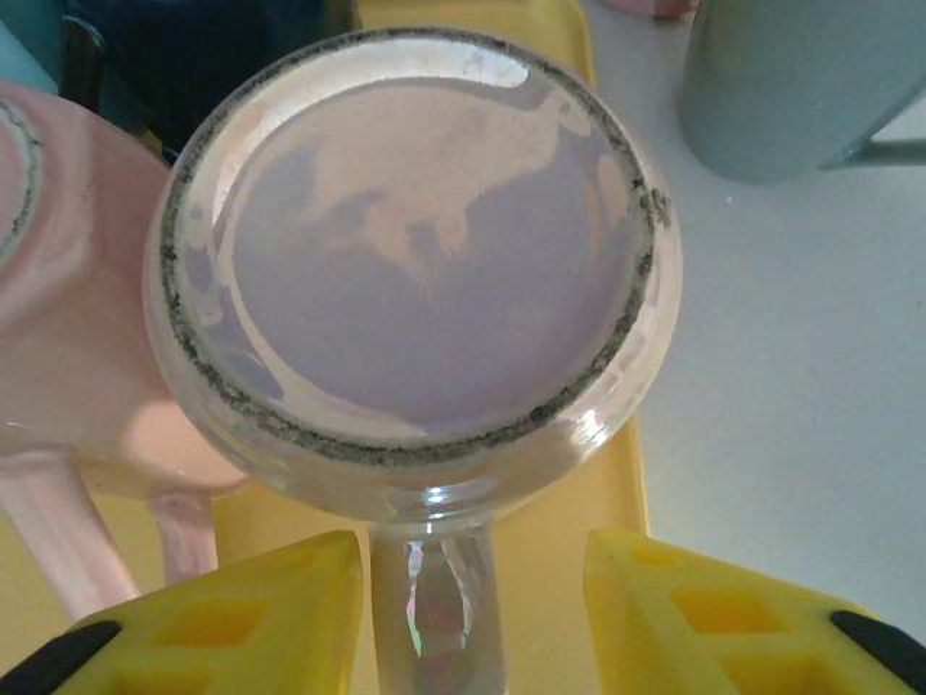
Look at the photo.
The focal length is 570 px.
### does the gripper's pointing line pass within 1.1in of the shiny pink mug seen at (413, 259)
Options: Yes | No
No

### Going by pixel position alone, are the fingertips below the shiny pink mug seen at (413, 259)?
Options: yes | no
yes

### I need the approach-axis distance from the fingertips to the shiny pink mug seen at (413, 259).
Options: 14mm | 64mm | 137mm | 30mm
14mm

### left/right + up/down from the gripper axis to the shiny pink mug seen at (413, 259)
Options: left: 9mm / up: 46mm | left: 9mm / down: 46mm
left: 9mm / up: 46mm

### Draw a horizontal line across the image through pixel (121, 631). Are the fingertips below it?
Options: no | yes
no

